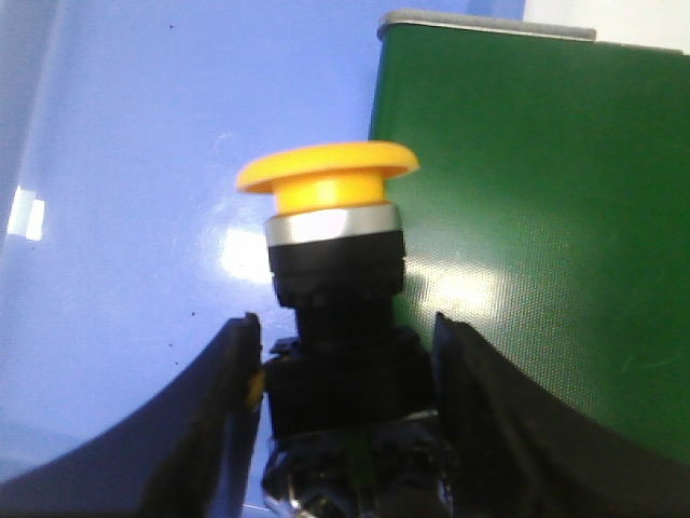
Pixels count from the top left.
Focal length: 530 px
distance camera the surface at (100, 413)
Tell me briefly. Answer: Approximately 26.9 centimetres.
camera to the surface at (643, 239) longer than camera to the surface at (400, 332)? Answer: Yes.
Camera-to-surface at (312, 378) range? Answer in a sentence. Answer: It's 10.7 centimetres away.
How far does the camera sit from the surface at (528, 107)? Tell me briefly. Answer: Approximately 20.3 centimetres.
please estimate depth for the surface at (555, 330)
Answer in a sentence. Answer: The depth is 19.2 centimetres.
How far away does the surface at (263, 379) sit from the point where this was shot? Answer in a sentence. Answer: Its depth is about 11.5 centimetres.
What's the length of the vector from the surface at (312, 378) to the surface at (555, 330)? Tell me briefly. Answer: approx 11.9 centimetres
